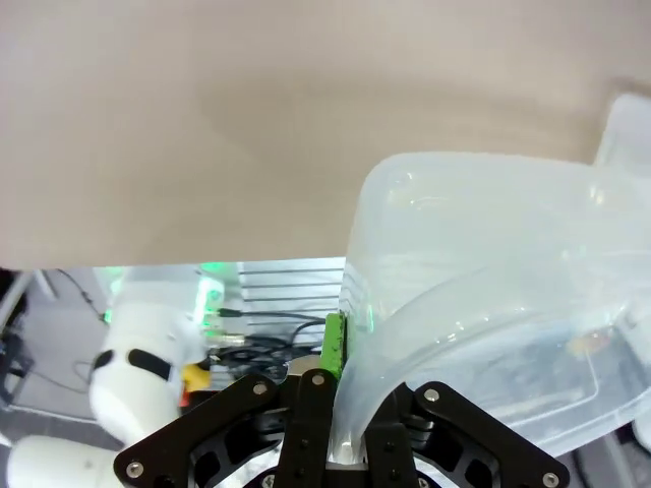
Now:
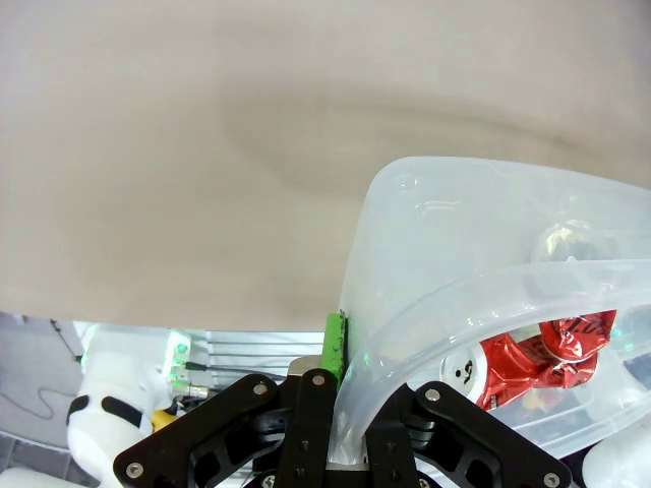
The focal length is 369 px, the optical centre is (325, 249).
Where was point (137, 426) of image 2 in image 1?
[166, 380]
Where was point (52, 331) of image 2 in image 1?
[84, 304]
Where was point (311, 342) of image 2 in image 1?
hidden
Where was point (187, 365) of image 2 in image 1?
[221, 312]
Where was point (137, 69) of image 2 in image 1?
out of view
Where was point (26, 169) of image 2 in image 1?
[32, 100]
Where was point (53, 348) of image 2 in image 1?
[86, 319]
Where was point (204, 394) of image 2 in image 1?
[241, 343]
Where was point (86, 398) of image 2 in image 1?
[111, 352]
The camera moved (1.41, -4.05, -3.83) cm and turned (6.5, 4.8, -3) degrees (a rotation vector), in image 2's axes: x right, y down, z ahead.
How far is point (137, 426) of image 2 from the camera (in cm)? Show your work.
Match in image 1: (166, 380)
Lens distortion: too large to triangulate
Depth: about 37.9 cm
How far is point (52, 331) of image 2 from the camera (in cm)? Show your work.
Match in image 1: (84, 304)
Lens distortion: too large to triangulate
Depth: about 146.2 cm
